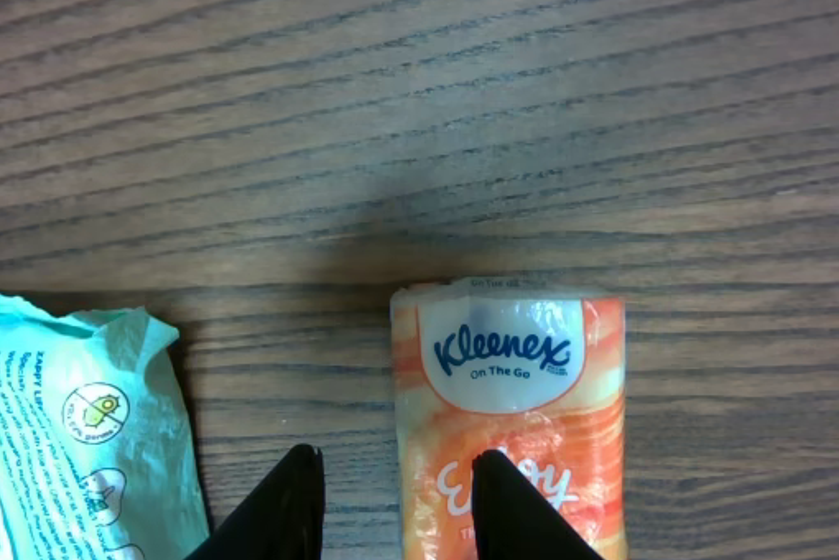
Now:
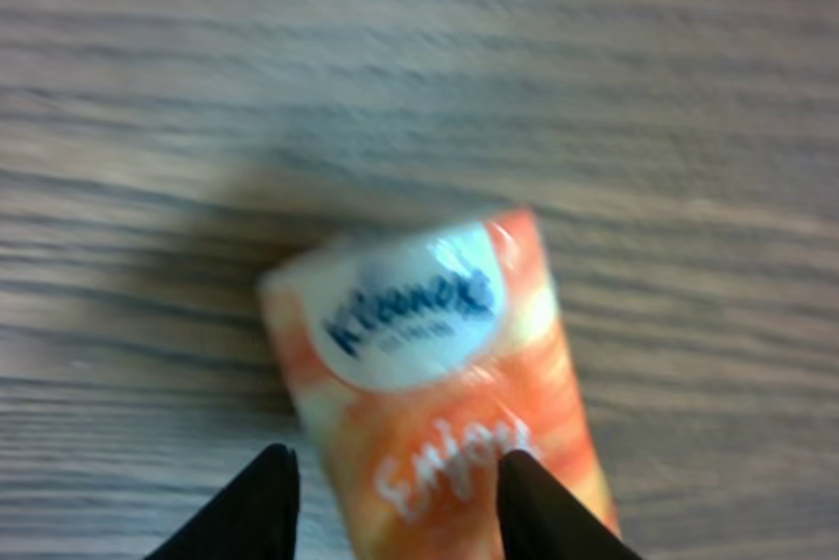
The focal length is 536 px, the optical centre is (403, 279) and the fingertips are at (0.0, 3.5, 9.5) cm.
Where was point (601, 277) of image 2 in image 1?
[700, 283]
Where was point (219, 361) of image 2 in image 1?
[382, 404]
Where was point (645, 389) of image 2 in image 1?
[763, 378]
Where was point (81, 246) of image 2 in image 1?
[270, 333]
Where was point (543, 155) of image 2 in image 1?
[623, 187]
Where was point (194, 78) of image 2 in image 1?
[328, 190]
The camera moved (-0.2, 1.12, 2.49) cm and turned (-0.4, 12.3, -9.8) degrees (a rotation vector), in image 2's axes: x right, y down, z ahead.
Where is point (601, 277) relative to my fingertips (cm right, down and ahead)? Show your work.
Same point in image 1: (700, 283)
Lens distortion: small
Without the rotation = (700, 283) rotated by (0.4, -12.3, 9.8) degrees = (560, 316)
Parallax in x = 560 - 601 = -41 px
Pixels from centre = 560 - 403 = 157 px
Depth = (focal length * move right - pixels from centre * move ahead) / parallax = (536 * (-0.2) - 157 * 2.49) / (-41) = (-107.2 - 390.93) / (-41) = -498.13 / (-41) = 12.1 cm
Right of the camera = (x - centre x) * depth / focal length = (601 - 403) * 12.1 / 536 = 4.5 cm
Down from the camera = (y - centre y) * depth / focal length = (277 - 279) * 12.1 / 536 = 0.0 cm
Offset = (right, down, depth) - fingertips = (4.5, 0.0, 12.1) - (0.0, 3.5, 9.5) = (4.5, -3.5, 2.6) cm
Is that point where the fingertips would close? no
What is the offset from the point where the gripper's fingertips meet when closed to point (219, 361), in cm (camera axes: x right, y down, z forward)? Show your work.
Same point in image 1: (382, 404)
Lens distortion: small
Without the rotation = (382, 404) rotated by (0.4, -12.3, 9.8) degrees = (243, 389)
Parallax in y = 389 - 361 = 28 px
Pixels from centre = 389 - 279 = 110 px
Depth = (focal length * move down - pixels from centre * move ahead) / parallax = (536 * 1.12 - 110 * 2.49) / 28 = (600.32 - 273.9) / 28 = 326.42 / 28 = 11.7 cm
Right of the camera = (x - centre x) * depth / focal length = (219 - 403) * 11.7 / 536 = -4.0 cm
Down from the camera = (y - centre y) * depth / focal length = (361 - 279) * 11.7 / 536 = 1.8 cm
Offset = (right, down, depth) - fingertips = (-4.0, 1.8, 11.7) - (0.0, 3.5, 9.5) = (-4.0, -1.7, 2.2) cm
Is that point where the fingertips would close? no
